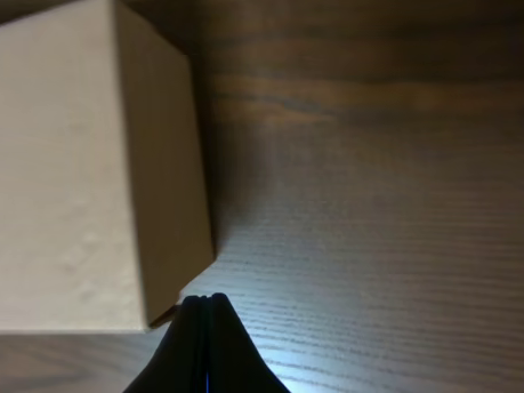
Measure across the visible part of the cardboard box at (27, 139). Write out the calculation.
Real size ≈ 13.3 cm
Opposite edges: (26, 18), (29, 330)
Size in pixels = √((29 − 26)² + (330 − 18)²) = 312 px
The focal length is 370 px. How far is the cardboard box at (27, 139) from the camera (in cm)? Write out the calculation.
Depth = focal length × real size ÷ size in pixels = 370 × 13.3 ÷ 312 = 15.8 cm
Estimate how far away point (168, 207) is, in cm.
17.6
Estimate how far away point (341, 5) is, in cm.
21.3
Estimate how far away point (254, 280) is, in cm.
23.3
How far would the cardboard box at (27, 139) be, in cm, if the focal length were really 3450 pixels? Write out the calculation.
Depth = focal length × real size ÷ size in pixels = 3450 × 13.3 ÷ 312 = 147.1 cm
